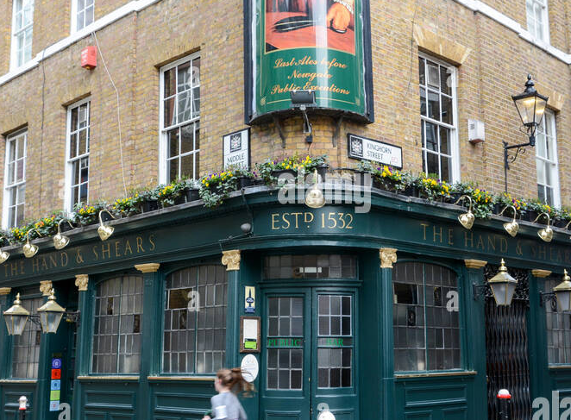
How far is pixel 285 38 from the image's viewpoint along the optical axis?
10.00m

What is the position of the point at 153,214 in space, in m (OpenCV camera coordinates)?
(-1.94, 0.07, 11.04)

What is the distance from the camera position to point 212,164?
11041 millimetres

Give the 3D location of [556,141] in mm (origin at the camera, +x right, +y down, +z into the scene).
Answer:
(5424, -1361, 14518)

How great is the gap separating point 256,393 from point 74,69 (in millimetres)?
7671

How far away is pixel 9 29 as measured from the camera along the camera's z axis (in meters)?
16.8

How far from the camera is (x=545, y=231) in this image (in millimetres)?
12685

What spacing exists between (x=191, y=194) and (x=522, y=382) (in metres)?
6.45

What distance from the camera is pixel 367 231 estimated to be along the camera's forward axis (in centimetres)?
980

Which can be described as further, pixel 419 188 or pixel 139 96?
pixel 139 96

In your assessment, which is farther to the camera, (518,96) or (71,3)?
(71,3)

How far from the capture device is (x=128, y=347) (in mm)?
11921

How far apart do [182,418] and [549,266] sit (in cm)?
705

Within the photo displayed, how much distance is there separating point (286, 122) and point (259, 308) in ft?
8.39

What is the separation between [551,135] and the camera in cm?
1452

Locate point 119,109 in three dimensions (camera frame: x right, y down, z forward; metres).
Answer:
(-2.85, -1.73, 12.93)

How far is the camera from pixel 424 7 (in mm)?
11867

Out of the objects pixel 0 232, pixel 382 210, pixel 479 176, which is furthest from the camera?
pixel 0 232

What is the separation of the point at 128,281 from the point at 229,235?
9.43 ft

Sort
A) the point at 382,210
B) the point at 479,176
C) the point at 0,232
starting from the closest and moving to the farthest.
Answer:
the point at 382,210 → the point at 479,176 → the point at 0,232

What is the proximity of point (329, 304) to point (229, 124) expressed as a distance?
3.01 m

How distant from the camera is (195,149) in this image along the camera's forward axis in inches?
455
